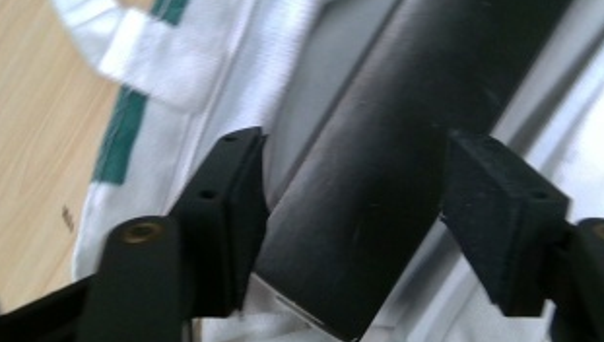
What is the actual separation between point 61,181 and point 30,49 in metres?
0.090

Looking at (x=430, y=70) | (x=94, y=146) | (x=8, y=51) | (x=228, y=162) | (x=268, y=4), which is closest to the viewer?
(x=228, y=162)

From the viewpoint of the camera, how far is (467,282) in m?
0.152

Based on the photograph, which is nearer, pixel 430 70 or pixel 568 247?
pixel 568 247

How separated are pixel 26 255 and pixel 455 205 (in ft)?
0.854

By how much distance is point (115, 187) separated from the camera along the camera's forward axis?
0.455 feet

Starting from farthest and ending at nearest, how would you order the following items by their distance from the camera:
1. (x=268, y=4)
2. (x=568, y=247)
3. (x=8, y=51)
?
(x=8, y=51)
(x=268, y=4)
(x=568, y=247)

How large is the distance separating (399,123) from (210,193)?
7.6 cm

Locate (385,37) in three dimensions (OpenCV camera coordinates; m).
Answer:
(0.028, -0.045, 0.140)

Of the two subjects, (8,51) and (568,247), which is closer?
(568,247)

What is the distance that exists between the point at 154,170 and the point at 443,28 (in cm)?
10.8

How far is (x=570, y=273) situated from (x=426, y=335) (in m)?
0.102

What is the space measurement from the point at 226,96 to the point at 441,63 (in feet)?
0.253

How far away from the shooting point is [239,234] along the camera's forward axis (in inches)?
3.40

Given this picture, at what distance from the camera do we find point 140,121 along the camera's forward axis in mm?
140

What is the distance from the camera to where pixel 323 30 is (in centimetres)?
20.7

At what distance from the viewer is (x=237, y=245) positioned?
0.276 ft

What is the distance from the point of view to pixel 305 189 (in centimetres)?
14.5

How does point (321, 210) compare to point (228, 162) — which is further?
point (321, 210)

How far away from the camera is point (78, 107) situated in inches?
10.07

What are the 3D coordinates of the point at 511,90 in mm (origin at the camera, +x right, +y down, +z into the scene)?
(65, -25, 127)

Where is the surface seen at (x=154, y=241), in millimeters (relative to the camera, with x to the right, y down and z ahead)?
(-24, 12, 71)

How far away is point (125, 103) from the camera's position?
13.6cm
